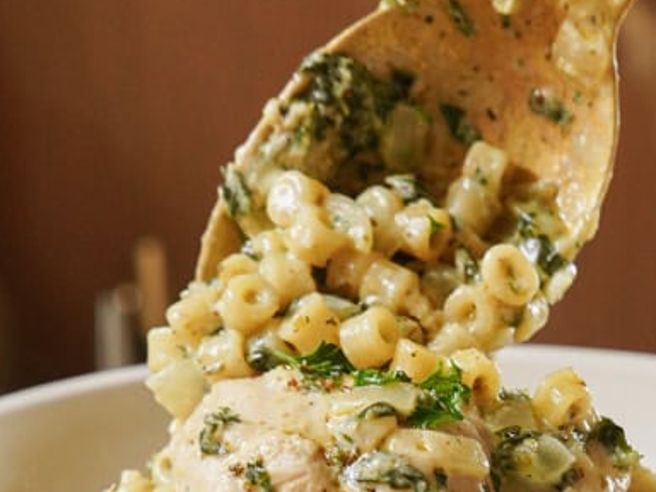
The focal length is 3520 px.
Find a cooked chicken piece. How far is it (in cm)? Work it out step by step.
Position in the image: (327, 463)
Edges: (168, 451), (491, 480)
Span in pixels = sqrt((491 - 168)^2 + (480 - 451)^2) = 324 px
Physical span: about 5.1 cm
Depth = focal length * physical span / span in pixels = 3520 * 5.1 / 324 = 55.4 cm
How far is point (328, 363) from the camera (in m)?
0.572
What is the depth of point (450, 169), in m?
0.615
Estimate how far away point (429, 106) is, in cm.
61.5
